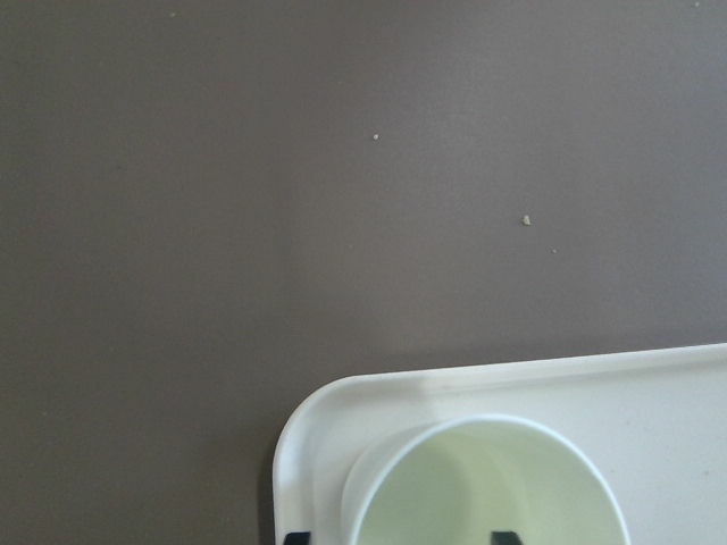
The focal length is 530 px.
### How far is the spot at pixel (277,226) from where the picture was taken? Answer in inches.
9.0in

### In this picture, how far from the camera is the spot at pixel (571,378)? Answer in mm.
235mm

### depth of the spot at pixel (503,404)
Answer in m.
0.228m

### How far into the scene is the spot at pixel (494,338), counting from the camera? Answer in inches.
9.2in

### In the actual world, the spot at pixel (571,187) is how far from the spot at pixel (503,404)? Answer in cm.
11.0cm

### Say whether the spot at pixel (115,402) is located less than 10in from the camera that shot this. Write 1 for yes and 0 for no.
1

